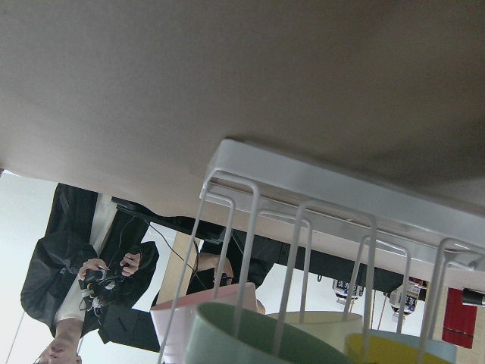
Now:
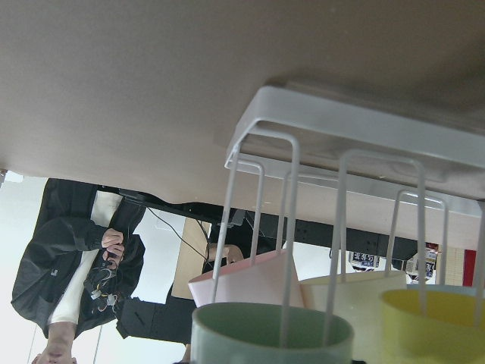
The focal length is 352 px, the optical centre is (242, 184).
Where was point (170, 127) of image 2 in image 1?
[150, 156]
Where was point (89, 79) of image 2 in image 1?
[72, 113]
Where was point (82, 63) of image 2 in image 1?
[64, 102]
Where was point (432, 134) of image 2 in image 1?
[376, 197]
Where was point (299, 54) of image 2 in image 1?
[250, 122]
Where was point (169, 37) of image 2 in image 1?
[136, 95]
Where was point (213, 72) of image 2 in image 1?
[179, 124]
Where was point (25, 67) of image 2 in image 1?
[14, 98]
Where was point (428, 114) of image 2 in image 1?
[374, 179]
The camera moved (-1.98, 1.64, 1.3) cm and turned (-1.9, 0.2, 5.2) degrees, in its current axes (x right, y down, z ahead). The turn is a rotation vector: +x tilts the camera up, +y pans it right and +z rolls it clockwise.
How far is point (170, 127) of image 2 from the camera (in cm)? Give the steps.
Match in image 1: (150, 156)
Lens distortion: small
Without the rotation = (150, 156) rotated by (1.9, -0.2, -5.2) degrees = (146, 153)
Parallax in y = 153 - 127 = 26 px
Pixels from centre = 153 - 184 = -31 px
Depth = (focal length * move down - pixels from centre * move ahead) / parallax = (352 * 1.64 - (-31) * 1.3) / 26 = (577.28 - (-40.3)) / 26 = 617.58 / 26 = 23.8 cm
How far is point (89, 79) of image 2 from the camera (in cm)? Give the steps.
Match in image 1: (72, 113)
Lens distortion: small
Without the rotation = (72, 113) rotated by (1.9, -0.2, -5.2) degrees = (63, 117)
Parallax in y = 117 - 79 = 38 px
Pixels from centre = 117 - 184 = -67 px
Depth = (focal length * move down - pixels from centre * move ahead) / parallax = (352 * 1.64 - (-67) * 1.3) / 38 = (577.28 - (-87.1)) / 38 = 664.38 / 38 = 17.5 cm
